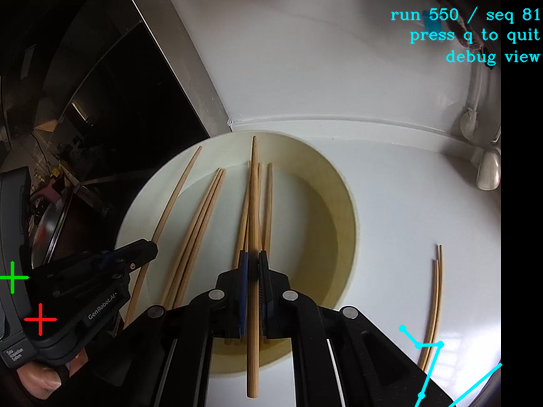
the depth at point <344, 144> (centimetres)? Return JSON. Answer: {"estimate_cm": 28.8}
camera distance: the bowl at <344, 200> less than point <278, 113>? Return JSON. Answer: {"estimate": true}
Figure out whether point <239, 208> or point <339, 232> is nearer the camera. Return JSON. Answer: {"estimate": "point <339, 232>"}
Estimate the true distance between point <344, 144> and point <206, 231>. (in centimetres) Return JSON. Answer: {"estimate_cm": 26.5}
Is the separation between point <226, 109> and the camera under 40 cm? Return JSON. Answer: {"estimate": true}
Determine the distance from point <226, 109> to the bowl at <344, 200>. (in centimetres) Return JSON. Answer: {"estimate_cm": 27.7}
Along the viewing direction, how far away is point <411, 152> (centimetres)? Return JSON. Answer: {"estimate_cm": 23.9}
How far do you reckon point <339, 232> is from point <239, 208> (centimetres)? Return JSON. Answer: {"estimate_cm": 12.7}
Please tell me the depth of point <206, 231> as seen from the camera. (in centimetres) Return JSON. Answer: {"estimate_cm": 24.5}
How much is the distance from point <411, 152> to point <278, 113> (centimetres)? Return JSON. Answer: {"estimate_cm": 25.2}
